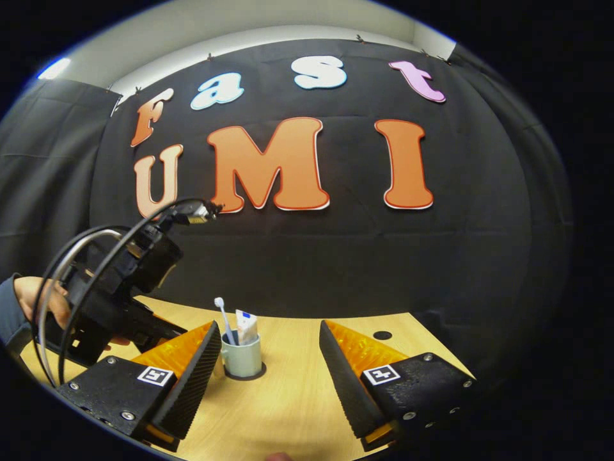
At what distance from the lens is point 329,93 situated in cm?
47.2

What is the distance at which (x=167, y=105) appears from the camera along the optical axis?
51.1 cm

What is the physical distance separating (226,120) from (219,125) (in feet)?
0.094

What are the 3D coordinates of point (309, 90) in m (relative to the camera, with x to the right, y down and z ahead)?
(0.034, -0.470, 0.476)

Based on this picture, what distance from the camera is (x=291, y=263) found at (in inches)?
21.03

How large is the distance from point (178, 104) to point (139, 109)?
0.903ft

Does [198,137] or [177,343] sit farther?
[198,137]

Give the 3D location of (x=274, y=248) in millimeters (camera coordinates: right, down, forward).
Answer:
(-86, 53, 533)

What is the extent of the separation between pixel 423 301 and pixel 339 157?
518 mm

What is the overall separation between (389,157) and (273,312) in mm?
590

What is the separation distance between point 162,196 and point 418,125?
84.5 centimetres

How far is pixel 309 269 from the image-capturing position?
0.532 meters

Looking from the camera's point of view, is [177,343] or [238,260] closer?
[177,343]

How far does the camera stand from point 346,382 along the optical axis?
71 millimetres

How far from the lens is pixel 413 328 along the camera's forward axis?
0.442 metres

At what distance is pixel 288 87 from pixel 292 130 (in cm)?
19.0

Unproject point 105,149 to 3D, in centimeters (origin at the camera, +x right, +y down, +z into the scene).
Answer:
(-80.2, -40.7, 45.9)

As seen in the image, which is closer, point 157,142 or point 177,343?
point 177,343

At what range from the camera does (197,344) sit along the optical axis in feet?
0.314

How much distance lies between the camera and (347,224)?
510 mm

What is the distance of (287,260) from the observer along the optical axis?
0.534 meters
